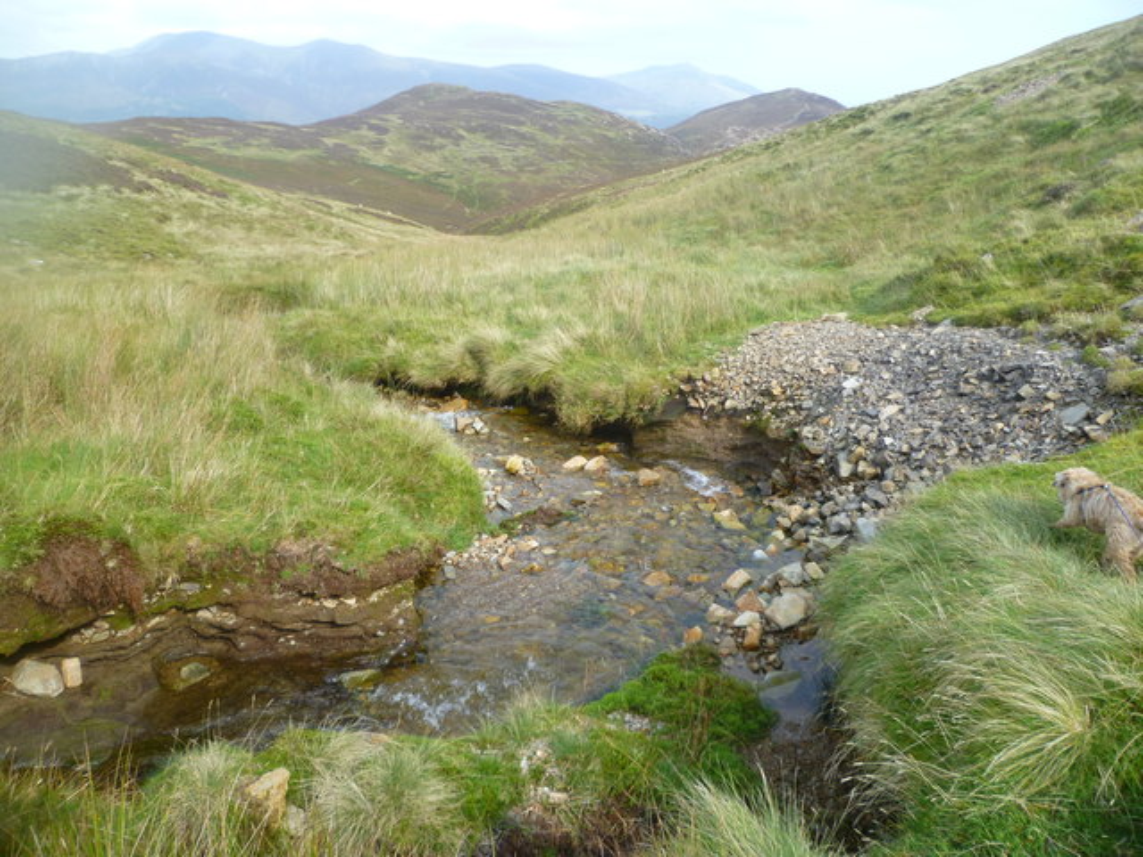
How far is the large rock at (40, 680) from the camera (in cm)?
403.9
